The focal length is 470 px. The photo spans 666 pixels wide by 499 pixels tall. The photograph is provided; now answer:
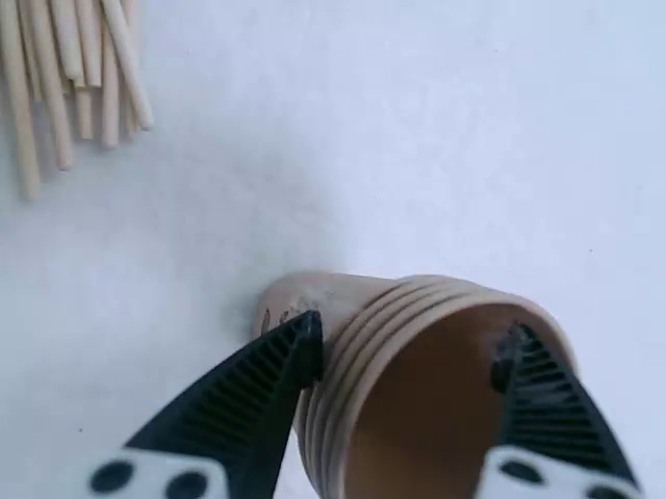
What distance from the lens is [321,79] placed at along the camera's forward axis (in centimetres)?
21.1

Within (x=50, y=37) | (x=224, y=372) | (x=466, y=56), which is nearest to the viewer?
(x=224, y=372)

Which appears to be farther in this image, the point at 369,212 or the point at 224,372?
the point at 369,212

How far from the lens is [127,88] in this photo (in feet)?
0.600

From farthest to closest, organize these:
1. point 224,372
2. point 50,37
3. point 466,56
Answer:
point 466,56, point 50,37, point 224,372

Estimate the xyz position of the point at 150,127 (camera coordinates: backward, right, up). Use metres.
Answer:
(-0.187, -0.070, 0.046)

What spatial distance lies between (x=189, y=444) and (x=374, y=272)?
15.6cm

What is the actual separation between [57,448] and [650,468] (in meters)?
0.366

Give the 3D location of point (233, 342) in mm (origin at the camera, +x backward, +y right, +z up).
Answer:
(-212, -42, -45)

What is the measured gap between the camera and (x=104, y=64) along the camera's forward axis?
179 millimetres

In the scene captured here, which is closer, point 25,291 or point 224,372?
point 224,372

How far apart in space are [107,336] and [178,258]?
42 mm

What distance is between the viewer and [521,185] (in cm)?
25.8

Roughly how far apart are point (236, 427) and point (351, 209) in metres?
0.145

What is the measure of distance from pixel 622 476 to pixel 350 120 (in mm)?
175

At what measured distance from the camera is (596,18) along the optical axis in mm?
265

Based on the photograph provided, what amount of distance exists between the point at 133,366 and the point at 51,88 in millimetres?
112

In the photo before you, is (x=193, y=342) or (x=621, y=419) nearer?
(x=193, y=342)

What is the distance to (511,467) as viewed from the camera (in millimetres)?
75

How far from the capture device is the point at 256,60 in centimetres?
20.0

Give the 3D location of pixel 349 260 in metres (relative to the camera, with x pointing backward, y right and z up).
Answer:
(-0.228, 0.011, -0.008)

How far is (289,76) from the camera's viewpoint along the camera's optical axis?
8.11 inches

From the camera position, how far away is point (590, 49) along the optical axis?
0.265m
